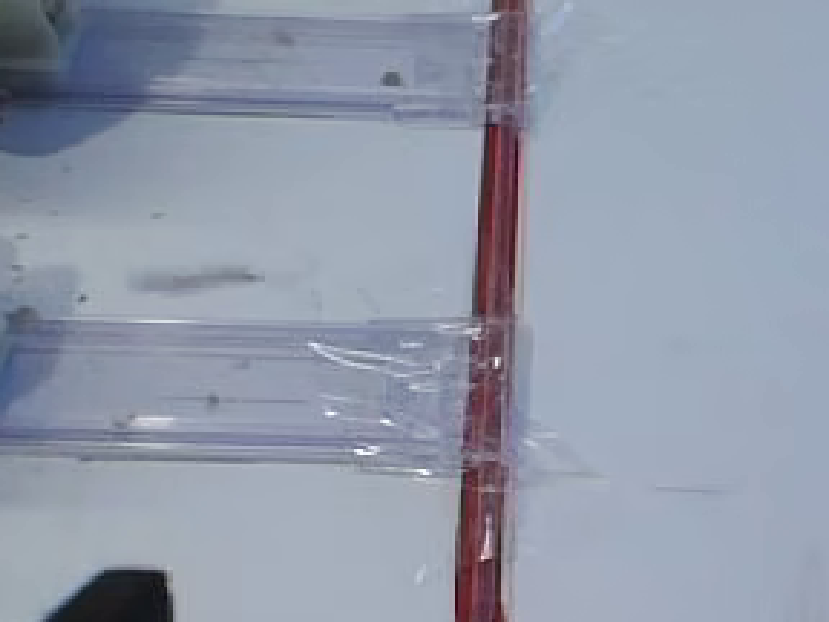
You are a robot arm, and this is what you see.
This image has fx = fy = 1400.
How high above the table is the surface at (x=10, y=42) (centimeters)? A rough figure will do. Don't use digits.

Two centimetres

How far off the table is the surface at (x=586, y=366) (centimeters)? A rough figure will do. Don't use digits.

Zero centimetres

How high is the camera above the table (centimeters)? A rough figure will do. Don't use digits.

Twenty-nine centimetres

